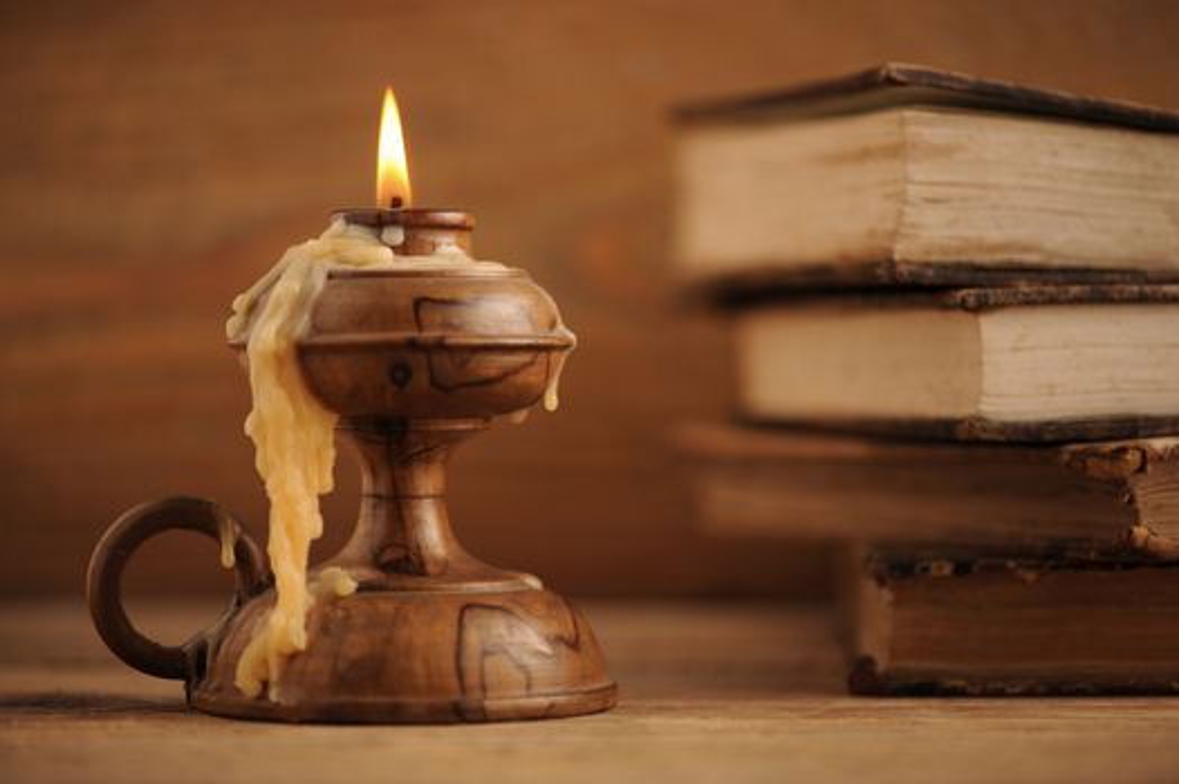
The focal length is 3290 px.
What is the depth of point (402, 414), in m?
0.724
